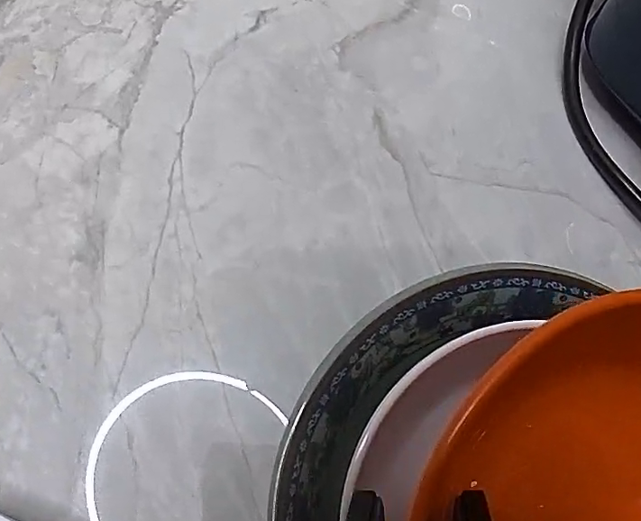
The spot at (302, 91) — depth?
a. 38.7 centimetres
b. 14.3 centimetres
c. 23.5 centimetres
c
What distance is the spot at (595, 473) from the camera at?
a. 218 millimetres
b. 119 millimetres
b
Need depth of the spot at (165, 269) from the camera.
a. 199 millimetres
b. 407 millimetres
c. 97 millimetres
a
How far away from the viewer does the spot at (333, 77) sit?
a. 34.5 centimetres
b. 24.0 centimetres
b
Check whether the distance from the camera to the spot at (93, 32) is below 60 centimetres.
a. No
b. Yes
b
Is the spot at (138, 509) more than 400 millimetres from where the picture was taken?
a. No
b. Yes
a
